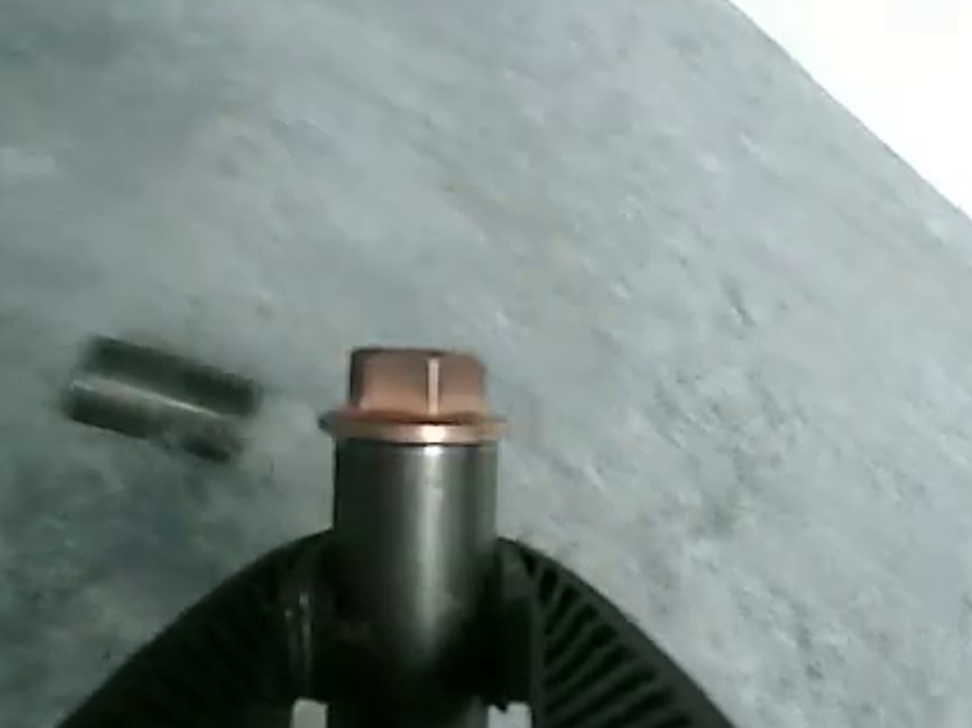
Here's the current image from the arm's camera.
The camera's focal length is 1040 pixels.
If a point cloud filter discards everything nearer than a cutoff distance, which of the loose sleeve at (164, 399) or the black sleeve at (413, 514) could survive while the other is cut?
the loose sleeve
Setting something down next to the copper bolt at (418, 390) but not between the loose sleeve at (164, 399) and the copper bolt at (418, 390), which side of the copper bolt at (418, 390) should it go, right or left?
right
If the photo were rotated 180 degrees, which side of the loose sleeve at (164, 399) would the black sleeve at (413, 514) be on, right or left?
left
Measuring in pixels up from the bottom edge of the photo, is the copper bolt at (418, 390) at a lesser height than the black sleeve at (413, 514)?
no
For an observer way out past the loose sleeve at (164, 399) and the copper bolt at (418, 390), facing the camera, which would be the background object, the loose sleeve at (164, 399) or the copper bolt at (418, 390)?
the copper bolt
